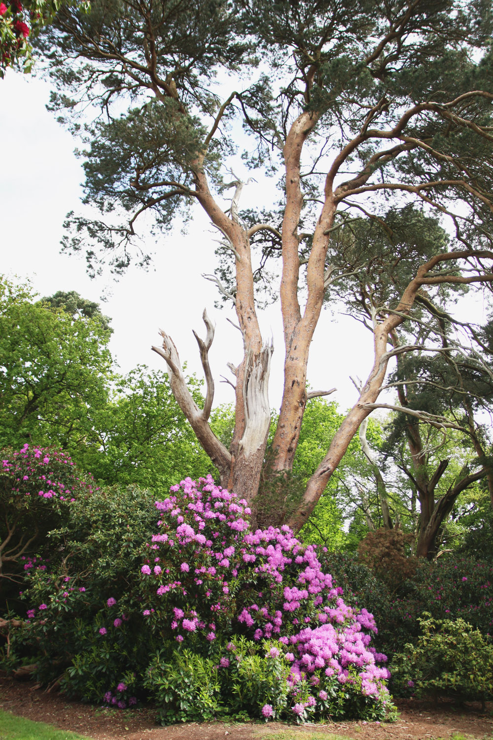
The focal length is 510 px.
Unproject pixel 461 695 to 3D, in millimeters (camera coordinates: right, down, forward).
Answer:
(3123, 4726, 7438)

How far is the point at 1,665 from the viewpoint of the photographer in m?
8.55

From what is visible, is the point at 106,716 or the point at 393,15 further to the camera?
the point at 393,15

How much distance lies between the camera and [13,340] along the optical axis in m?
17.9

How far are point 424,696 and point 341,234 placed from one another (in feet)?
37.2

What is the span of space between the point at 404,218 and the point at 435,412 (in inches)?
237

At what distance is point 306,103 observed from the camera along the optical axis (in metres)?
10.9

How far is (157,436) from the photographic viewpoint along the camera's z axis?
20938 mm

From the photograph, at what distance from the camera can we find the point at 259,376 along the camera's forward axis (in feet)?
32.8

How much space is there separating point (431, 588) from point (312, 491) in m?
2.73

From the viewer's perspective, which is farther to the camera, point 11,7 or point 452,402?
point 452,402

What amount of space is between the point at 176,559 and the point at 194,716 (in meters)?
1.73

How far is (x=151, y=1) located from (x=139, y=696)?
39.2 feet

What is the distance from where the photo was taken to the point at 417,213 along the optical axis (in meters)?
12.2

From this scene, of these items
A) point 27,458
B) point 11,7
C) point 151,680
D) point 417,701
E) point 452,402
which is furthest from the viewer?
point 452,402

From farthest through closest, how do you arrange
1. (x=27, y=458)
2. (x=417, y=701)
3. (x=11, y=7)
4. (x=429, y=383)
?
(x=429, y=383) → (x=27, y=458) → (x=417, y=701) → (x=11, y=7)

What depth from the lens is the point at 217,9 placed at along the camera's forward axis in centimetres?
1014

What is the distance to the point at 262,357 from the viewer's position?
10.1 meters

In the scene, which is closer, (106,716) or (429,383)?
(106,716)

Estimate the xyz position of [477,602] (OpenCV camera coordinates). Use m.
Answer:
(4.21, 4.23, 9.33)

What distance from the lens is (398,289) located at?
15.3 meters

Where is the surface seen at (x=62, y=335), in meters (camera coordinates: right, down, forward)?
(-6.71, -1.25, 18.67)

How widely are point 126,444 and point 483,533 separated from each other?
12.5 meters
